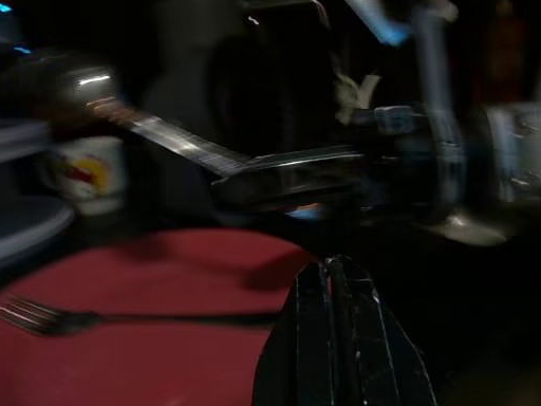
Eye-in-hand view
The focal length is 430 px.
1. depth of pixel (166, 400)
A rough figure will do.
20 centimetres
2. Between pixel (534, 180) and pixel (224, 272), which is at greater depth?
Pixel (224, 272)
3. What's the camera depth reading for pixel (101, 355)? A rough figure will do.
24 centimetres
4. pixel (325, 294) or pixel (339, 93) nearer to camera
Pixel (325, 294)
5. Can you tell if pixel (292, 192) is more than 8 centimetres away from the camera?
Yep
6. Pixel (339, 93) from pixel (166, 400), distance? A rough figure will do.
71 centimetres
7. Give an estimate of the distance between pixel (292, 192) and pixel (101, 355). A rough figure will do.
14 centimetres
